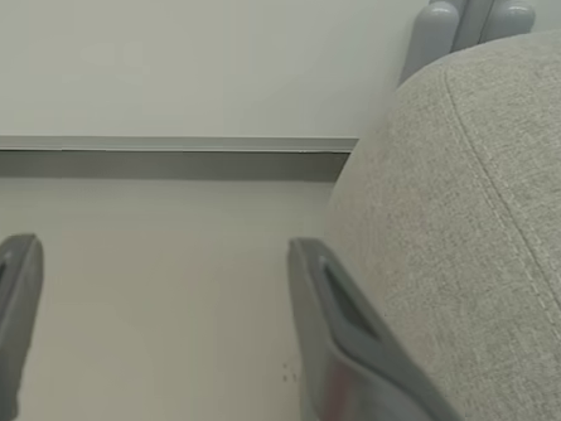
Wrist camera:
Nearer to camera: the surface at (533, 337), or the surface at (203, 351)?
the surface at (533, 337)
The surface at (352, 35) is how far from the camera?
approximately 61.9 cm
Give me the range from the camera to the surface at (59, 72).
approximately 62.3 cm
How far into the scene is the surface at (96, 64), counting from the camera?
approximately 61.9 cm
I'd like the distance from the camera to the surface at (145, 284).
approximately 66.7 cm
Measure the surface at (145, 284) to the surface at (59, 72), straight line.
approximately 24.9 cm
